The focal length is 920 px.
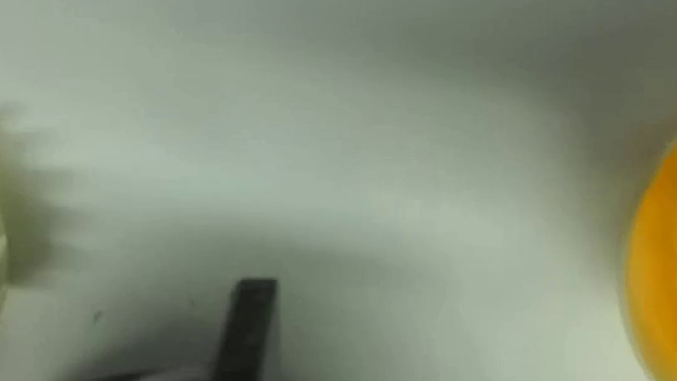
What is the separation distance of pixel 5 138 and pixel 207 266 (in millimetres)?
55

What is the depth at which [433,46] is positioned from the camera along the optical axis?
20.3cm

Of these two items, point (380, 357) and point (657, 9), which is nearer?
point (657, 9)

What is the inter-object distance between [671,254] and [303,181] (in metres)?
0.08

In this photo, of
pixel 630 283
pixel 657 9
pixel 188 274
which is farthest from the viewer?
pixel 188 274

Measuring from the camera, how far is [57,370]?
22.8cm

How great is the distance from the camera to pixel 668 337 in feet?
0.59

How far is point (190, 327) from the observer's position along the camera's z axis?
223 mm

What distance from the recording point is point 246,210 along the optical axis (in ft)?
0.70

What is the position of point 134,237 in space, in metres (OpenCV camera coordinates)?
(-0.048, 0.011, 0.218)

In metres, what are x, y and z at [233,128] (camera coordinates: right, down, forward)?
(-0.024, -0.014, 0.210)

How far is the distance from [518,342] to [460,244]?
2.8 centimetres

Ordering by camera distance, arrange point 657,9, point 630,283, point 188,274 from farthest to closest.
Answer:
point 188,274, point 657,9, point 630,283

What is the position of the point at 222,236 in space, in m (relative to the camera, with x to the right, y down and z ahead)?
(-0.027, 0.011, 0.217)

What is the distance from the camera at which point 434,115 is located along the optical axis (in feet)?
0.68

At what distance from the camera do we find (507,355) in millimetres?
220

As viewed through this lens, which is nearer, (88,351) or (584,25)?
(584,25)

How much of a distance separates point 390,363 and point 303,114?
6.4cm

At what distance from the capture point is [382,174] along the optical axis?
0.21 meters

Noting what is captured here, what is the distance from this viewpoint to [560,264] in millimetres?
213

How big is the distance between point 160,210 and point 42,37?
4.7 centimetres

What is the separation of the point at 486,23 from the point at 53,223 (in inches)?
4.34

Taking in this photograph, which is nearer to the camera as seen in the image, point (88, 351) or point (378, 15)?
point (378, 15)
